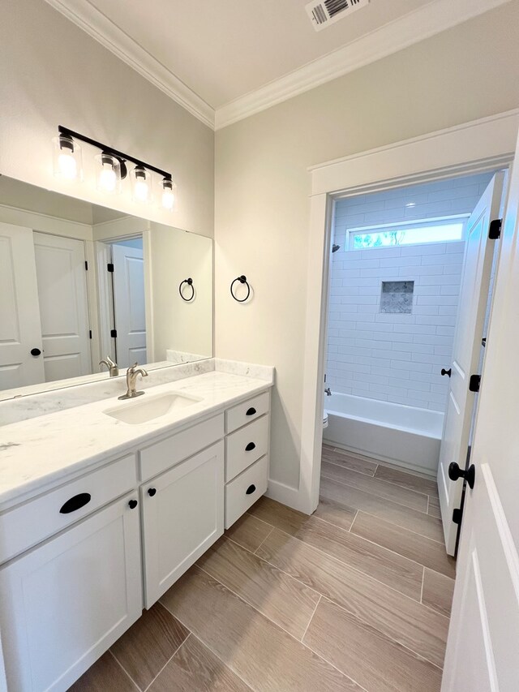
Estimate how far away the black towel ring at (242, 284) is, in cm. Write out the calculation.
Edges: (242, 275), (242, 304)
True span ≈ 20.0 cm
Span in the image = 304 − 275 = 29 px
Focal length ≈ 290 px
Depth = focal length × true span / span in the image = 290 × 20.0 / 29 = 200.0 cm
